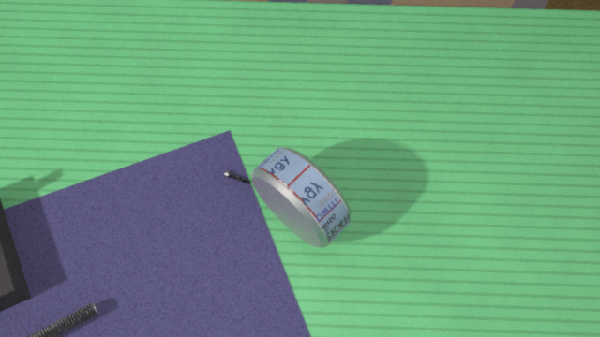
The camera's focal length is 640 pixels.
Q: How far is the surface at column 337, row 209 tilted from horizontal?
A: 52 degrees
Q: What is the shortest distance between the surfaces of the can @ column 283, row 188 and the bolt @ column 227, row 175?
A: 21 mm
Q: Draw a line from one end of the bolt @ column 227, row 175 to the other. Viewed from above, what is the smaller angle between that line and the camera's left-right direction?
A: 22 degrees
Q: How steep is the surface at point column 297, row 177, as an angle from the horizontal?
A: 3 degrees
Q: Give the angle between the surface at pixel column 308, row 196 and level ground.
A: 18 degrees
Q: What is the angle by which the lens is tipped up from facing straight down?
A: 23 degrees
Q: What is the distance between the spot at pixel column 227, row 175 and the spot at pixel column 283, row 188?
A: 103 mm
